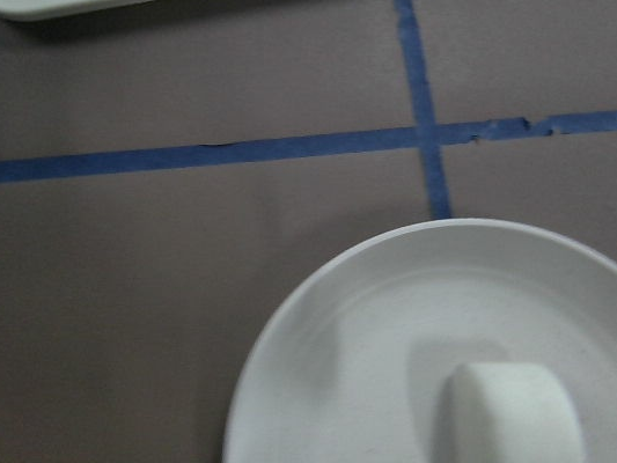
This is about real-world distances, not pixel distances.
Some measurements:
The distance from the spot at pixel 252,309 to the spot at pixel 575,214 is 15.4 cm.
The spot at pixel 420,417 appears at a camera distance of 22.7 cm.
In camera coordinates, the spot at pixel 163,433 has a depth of 22.4 cm.
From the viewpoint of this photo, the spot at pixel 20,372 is 22.4 cm away.
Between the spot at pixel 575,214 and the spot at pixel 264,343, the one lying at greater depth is the spot at pixel 575,214.
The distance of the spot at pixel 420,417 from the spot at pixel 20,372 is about 16.9 cm.
